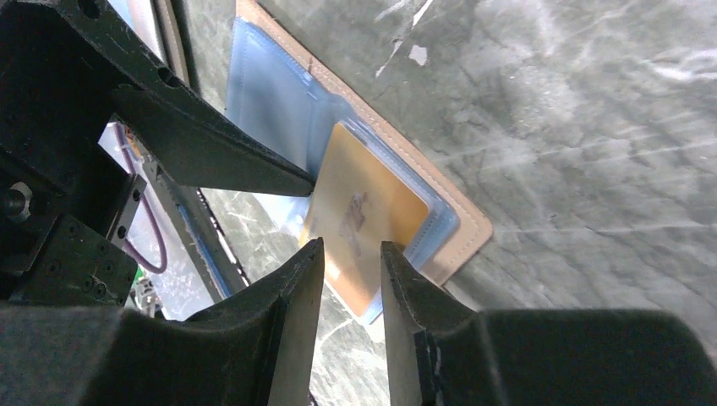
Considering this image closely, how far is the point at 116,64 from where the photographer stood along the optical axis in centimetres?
12.9

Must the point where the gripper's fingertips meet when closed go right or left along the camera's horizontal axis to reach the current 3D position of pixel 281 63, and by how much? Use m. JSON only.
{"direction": "left", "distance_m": 0.032}

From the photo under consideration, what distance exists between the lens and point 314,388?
0.291 metres

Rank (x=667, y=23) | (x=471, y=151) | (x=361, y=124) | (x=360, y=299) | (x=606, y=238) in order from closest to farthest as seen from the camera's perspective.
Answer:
(x=667, y=23)
(x=606, y=238)
(x=471, y=151)
(x=361, y=124)
(x=360, y=299)

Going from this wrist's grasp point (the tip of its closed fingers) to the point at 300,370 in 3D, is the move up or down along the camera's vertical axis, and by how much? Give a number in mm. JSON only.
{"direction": "down", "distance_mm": 26}

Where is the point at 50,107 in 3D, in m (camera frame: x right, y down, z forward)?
(-0.108, -0.032, 0.124)

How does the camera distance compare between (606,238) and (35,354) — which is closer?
(35,354)

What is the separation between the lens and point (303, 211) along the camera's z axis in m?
0.201

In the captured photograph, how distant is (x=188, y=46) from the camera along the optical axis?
0.250m

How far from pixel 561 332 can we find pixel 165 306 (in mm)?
792

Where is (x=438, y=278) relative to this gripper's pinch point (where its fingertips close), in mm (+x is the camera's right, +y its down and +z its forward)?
(36, 13, 1)

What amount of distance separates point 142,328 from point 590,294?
0.381 ft

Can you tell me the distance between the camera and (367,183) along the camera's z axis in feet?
0.510

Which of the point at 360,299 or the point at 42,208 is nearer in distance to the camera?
the point at 42,208

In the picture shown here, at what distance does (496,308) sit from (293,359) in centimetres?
8.1

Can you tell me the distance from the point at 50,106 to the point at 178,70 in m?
0.143

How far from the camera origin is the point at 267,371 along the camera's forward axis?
0.066 metres

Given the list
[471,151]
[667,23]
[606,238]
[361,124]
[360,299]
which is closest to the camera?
[667,23]

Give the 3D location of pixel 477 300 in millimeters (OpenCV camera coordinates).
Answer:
(43, 38, 141)

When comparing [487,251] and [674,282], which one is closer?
[674,282]

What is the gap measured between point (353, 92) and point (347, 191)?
43mm

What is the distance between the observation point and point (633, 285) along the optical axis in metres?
0.099

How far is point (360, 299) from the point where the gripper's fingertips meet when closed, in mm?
44

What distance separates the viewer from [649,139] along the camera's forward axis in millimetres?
86

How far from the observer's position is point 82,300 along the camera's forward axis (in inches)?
5.40

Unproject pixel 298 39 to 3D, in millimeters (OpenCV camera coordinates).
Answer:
(-30, -73, 166)
